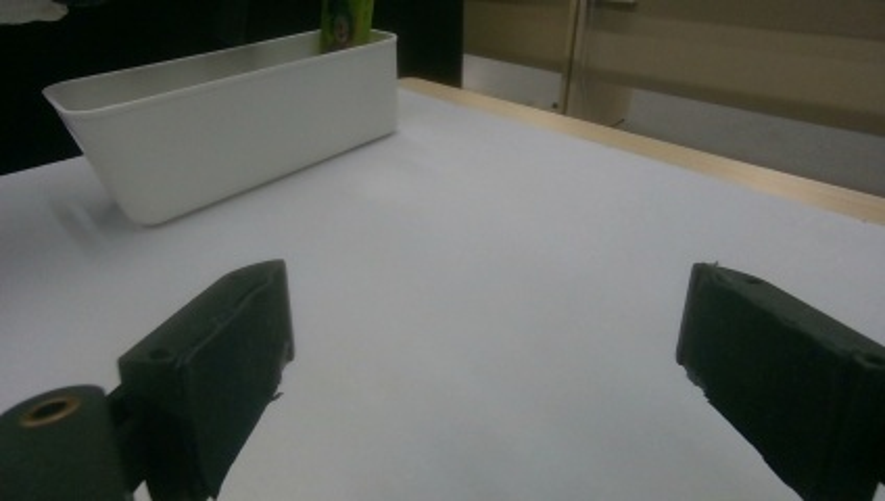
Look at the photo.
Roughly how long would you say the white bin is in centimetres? 25.8 centimetres.
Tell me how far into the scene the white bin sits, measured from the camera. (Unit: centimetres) 33.3 centimetres.
